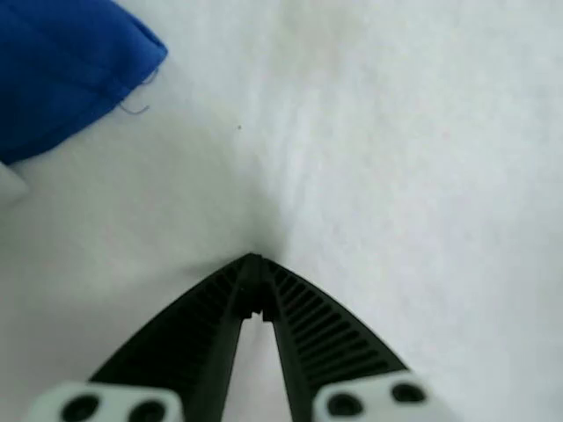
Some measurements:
> I need to know: is the spot at pixel 478,328 over 29 cm from the camera?
A) Yes
B) No
B) No
> What depth would a depth sensor at the camera report for the spot at pixel 289,91?
A) 5.8 cm
B) 18.9 cm
C) 34.1 cm
D) 10.4 cm
D) 10.4 cm
> How much greater is the camera distance to the spot at pixel 151,259 than to the spot at pixel 425,18?
A) 2.6 cm
B) 1.6 cm
A) 2.6 cm
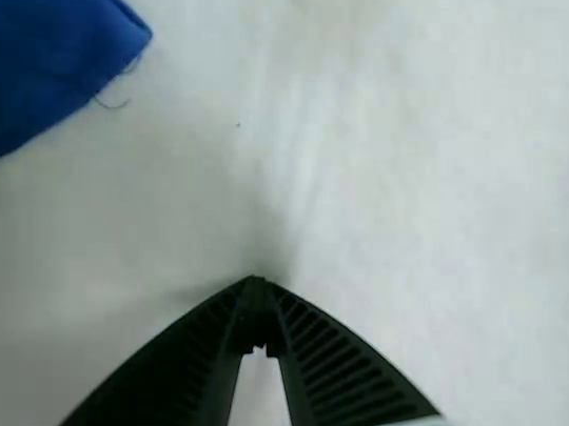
> I need to know: is the spot at pixel 283,280 over 6.8 cm from the camera?
A) No
B) Yes
B) Yes
> What depth would a depth sensor at the camera report for the spot at pixel 156,242?
A) 7.3 cm
B) 12.0 cm
B) 12.0 cm
> How much greater is the camera distance to the spot at pixel 307,204 than to the spot at pixel 314,403?
2.8 cm
